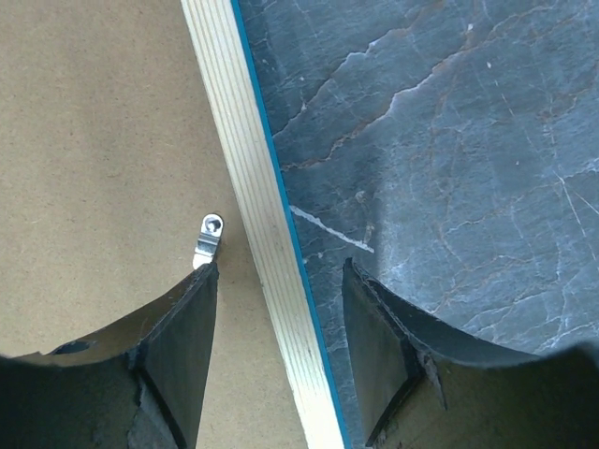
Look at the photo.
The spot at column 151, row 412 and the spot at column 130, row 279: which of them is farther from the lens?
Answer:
the spot at column 130, row 279
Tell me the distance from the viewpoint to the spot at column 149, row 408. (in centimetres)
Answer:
7.1 cm
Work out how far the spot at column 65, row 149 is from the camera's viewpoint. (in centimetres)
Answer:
14.9 cm
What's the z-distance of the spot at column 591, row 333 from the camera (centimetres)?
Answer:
16.9 cm
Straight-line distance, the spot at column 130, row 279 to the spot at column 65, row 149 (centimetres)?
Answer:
5.6 cm
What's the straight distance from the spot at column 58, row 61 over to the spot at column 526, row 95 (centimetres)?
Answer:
17.0 cm
